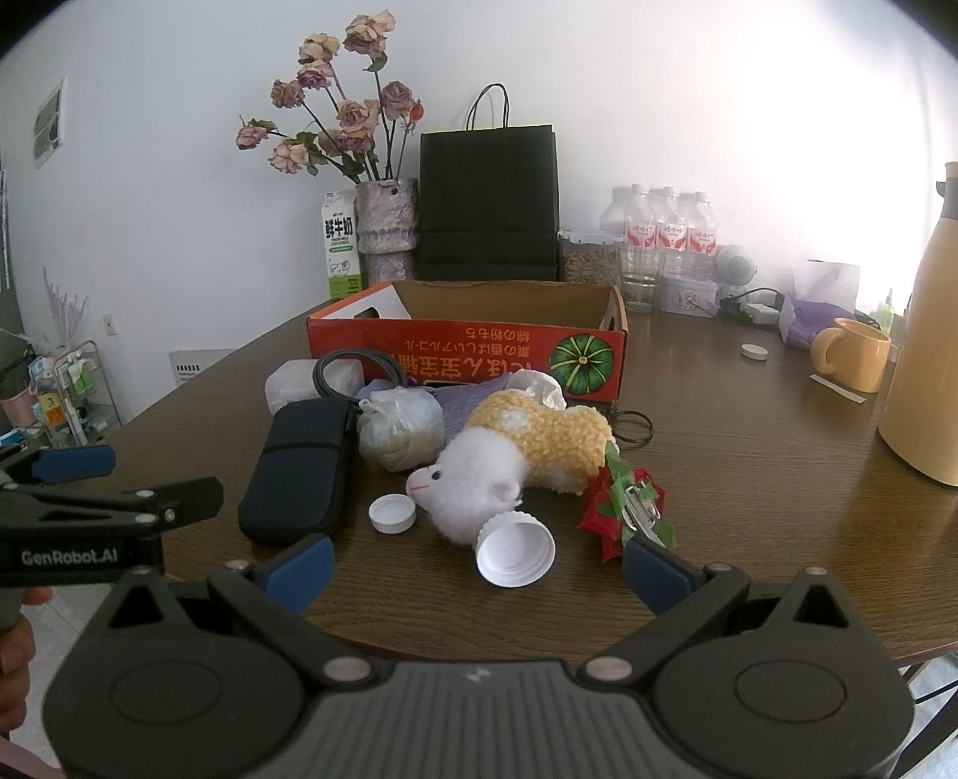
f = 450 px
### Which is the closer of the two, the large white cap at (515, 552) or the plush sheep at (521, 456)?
the large white cap

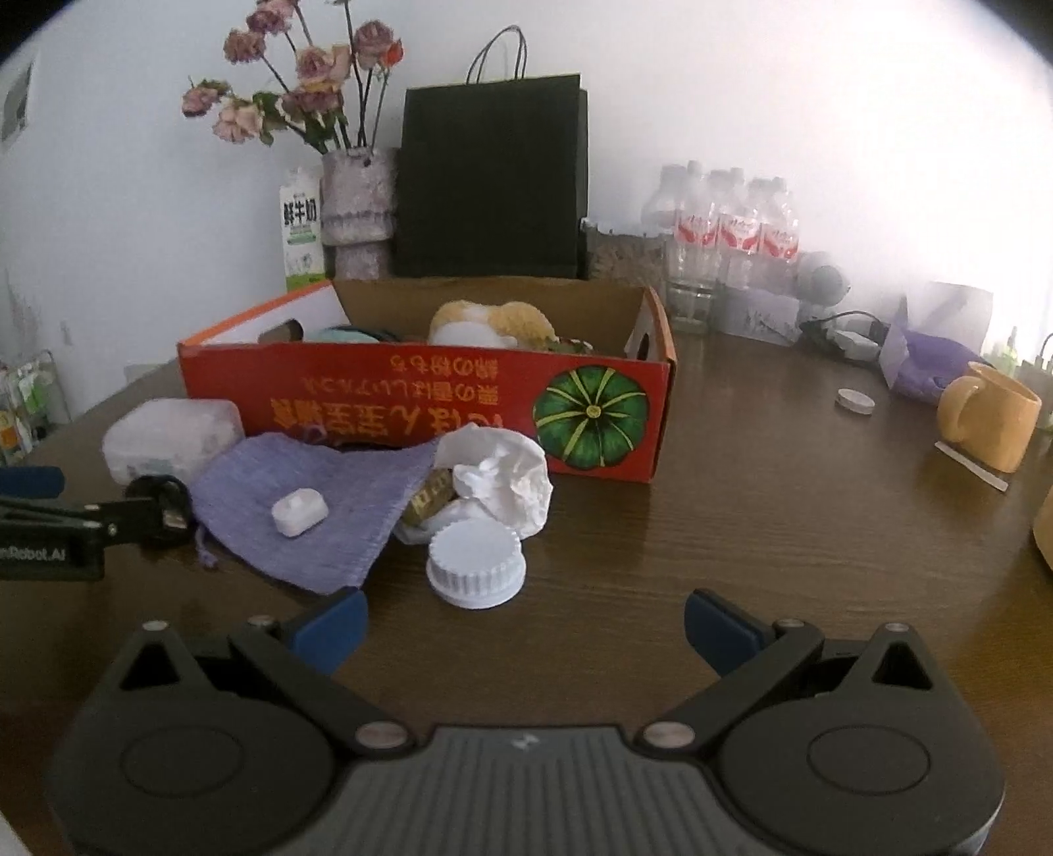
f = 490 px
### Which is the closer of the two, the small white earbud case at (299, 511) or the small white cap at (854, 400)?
the small white earbud case

